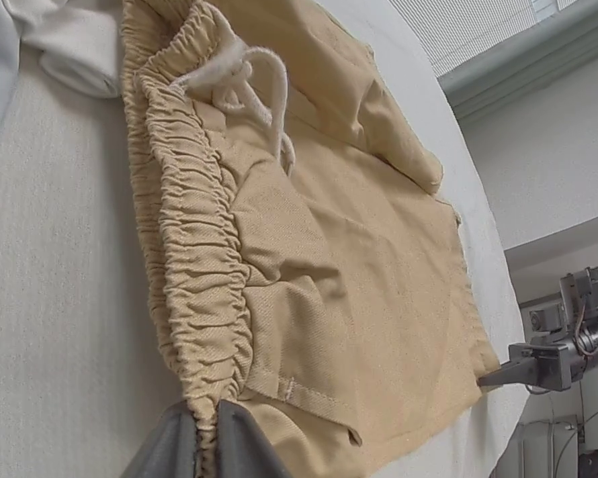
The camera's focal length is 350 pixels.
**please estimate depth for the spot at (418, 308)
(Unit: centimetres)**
~31.5 cm

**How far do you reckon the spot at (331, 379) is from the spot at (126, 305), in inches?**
~3.2 in

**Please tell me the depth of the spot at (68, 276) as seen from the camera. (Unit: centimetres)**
~9.9 cm

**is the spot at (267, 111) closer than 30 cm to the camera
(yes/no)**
yes

